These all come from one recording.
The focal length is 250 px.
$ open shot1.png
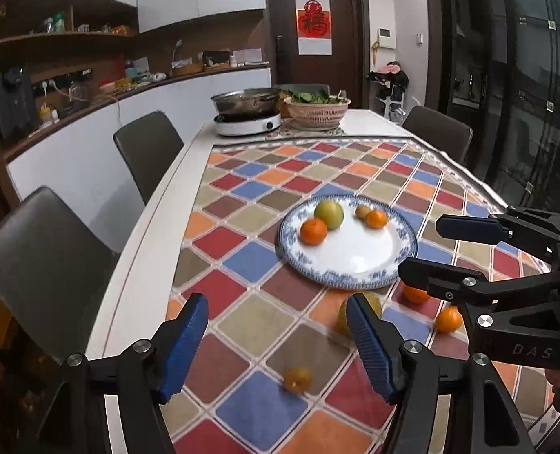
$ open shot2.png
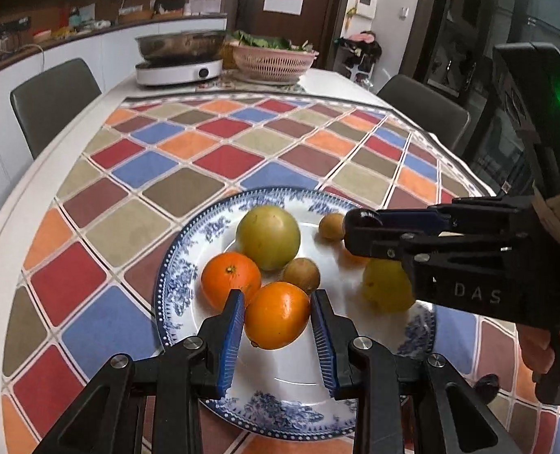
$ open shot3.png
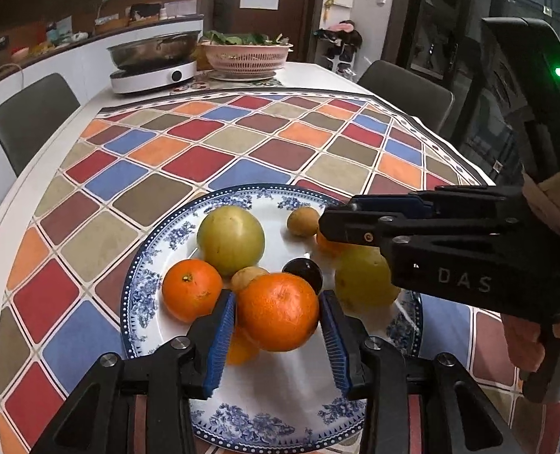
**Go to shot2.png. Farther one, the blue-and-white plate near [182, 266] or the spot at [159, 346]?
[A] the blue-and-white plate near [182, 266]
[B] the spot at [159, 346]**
A

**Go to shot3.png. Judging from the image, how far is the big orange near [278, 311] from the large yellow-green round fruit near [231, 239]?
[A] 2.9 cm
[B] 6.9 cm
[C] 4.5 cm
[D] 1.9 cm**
B

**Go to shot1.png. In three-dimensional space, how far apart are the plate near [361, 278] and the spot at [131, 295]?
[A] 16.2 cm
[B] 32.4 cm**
B

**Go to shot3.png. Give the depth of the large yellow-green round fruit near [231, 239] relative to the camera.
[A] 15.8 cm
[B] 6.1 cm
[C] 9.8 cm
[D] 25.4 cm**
A

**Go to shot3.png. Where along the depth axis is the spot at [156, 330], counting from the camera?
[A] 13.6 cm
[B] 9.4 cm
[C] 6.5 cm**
A

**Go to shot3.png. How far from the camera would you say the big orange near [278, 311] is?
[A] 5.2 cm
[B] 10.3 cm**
B

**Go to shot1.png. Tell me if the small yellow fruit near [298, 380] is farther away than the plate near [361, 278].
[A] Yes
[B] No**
B

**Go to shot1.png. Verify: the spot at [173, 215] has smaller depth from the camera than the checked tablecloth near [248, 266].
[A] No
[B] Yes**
A

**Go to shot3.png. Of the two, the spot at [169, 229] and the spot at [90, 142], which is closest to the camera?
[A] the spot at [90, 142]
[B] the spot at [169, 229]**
B

